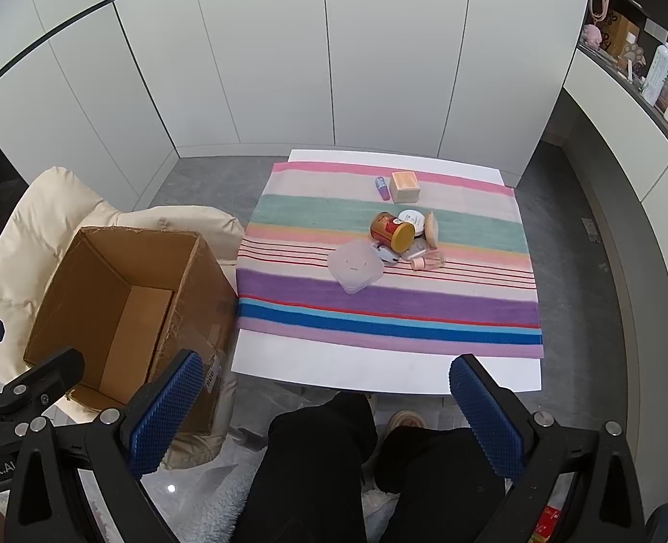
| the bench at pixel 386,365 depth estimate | 452 mm |
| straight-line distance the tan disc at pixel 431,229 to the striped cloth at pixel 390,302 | 151 mm |
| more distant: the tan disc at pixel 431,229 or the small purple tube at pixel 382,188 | the small purple tube |
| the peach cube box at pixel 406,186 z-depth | 573 mm |
